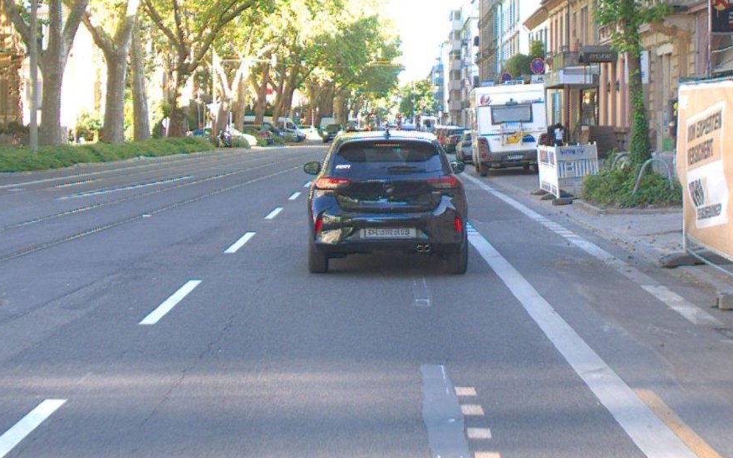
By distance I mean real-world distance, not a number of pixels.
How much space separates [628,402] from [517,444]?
126 centimetres

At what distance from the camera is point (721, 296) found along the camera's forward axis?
39.9 ft

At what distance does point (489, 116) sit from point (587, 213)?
19221 millimetres

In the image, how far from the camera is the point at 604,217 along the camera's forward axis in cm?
2321

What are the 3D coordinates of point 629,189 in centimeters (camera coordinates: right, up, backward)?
(484, 68, -2484)

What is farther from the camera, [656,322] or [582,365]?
[656,322]

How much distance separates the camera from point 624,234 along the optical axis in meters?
19.5

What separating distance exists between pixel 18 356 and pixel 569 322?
431 cm

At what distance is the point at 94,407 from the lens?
766 cm

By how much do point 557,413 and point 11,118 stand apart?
75.4m

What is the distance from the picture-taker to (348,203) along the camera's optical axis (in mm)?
13708

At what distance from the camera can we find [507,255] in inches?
645

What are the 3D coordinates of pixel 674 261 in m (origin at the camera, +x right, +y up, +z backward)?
(3.52, -0.36, -15.43)

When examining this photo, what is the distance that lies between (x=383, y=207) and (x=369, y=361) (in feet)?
15.1

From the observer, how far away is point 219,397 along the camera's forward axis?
792cm

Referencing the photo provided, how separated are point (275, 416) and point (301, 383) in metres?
0.98

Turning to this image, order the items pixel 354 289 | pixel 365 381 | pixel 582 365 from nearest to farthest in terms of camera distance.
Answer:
pixel 365 381
pixel 582 365
pixel 354 289

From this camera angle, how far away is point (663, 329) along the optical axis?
10818mm

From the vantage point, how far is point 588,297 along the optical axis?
12.6 metres

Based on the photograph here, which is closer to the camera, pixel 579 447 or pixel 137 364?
pixel 579 447

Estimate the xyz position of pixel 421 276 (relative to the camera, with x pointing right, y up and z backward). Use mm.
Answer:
(576, -472, -14228)

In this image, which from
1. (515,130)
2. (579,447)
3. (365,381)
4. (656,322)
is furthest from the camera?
(515,130)
